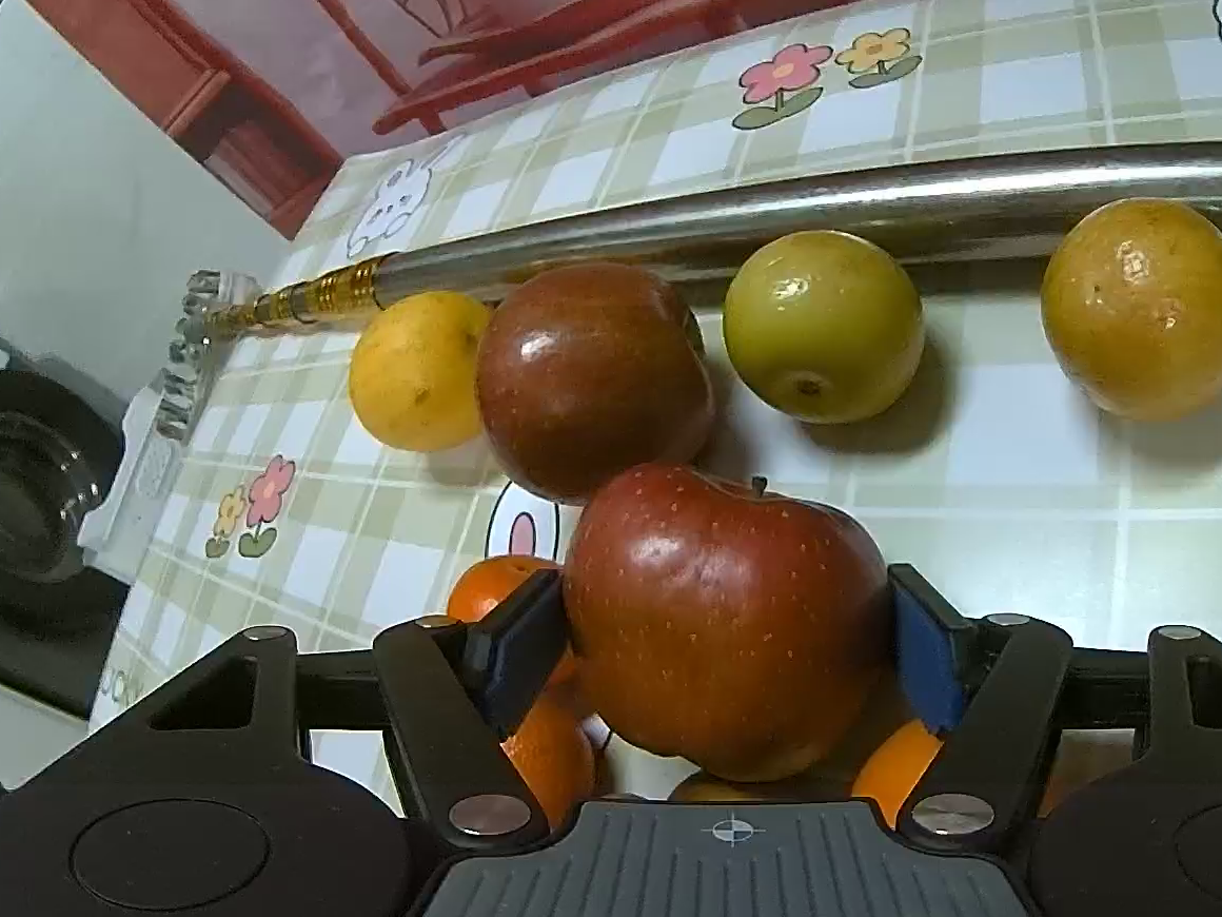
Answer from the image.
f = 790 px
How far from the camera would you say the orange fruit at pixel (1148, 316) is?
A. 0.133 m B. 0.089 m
A.
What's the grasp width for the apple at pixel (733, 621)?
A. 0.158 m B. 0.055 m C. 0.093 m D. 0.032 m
B.
